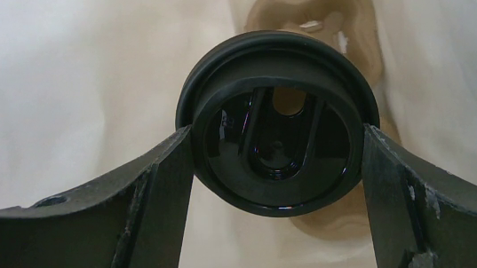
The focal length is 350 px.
the black lid range from camera:
141 millimeters
required jaw opening for the black lid:
78 millimeters
